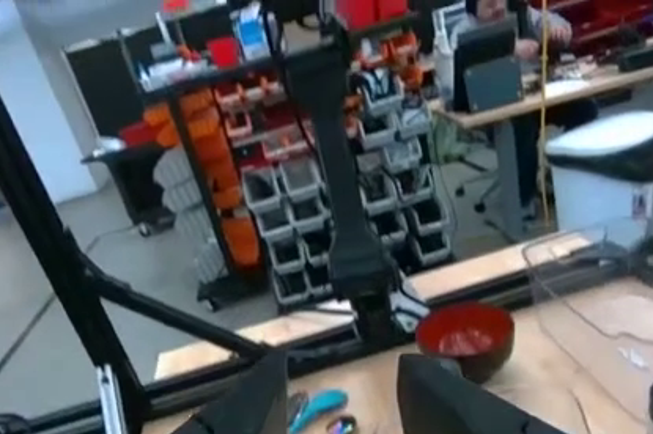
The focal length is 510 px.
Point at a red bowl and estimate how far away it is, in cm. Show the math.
Location: (466, 331)
Opposite edges: (431, 313), (509, 357)
Apparent span = sqrt((509 - 431)^2 + (357 - 313)^2) = 90 px
Real span: about 11.0 cm
Distance from the camera = focal length * real span / apparent span = 510 * 11.0 / 90 = 62.3 cm
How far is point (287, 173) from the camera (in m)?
2.250
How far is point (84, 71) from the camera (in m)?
4.310
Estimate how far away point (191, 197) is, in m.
2.780
